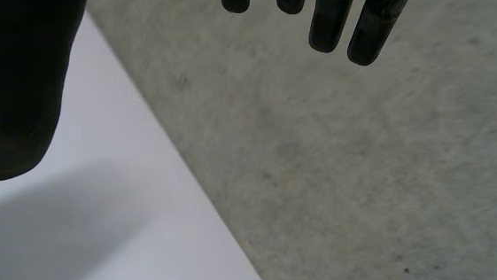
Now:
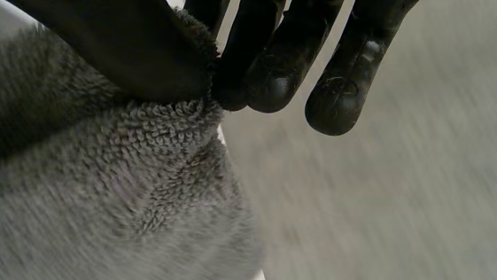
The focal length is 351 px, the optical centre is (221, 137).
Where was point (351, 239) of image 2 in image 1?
[240, 64]
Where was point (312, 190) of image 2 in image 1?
[188, 26]
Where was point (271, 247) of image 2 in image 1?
[165, 103]
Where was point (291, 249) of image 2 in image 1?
[185, 97]
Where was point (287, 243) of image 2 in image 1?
[179, 92]
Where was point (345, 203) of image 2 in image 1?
[224, 27]
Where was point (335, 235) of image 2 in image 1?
[223, 66]
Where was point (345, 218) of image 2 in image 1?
[228, 44]
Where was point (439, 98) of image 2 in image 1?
out of view
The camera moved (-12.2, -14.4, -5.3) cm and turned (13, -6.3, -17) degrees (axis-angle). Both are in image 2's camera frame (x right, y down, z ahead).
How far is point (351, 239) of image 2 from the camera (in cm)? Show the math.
Same point in image 1: (240, 64)
Lens distortion: small
Corrected for the turn = (240, 64) rotated by (-13, 6.3, 17) degrees = (287, 158)
Parallax in y = 158 - 239 = -81 px
Pixels from centre = 158 - 137 = 21 px
Depth = (focal length * move down - pixels from centre * move ahead) / parallax = (351 * (-14.4) - 21 * (-5.3)) / (-81) = (-5054.4 - (-111.3)) / (-81) = -4943.1 / (-81) = 61.0 cm
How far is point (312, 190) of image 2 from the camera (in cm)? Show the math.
Same point in image 1: (188, 26)
Lens distortion: small
Corrected for the turn = (188, 26) rotated by (-13, 6.3, 17) degrees = (248, 109)
Parallax in y = 109 - 190 = -81 px
Pixels from centre = 109 - 137 = -28 px
Depth = (focal length * move down - pixels from centre * move ahead) / parallax = (351 * (-14.4) - (-28) * (-5.3)) / (-81) = (-5054.4 - 148.4) / (-81) = -5202.8 / (-81) = 64.2 cm
